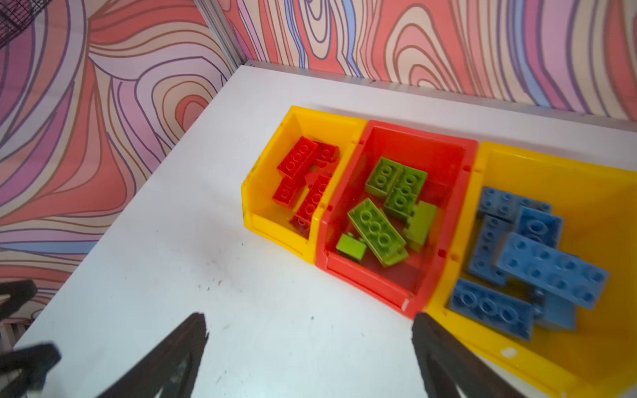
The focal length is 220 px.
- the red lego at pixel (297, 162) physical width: 3.9 cm
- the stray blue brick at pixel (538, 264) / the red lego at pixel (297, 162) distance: 27.5 cm
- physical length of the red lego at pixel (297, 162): 6.6 cm
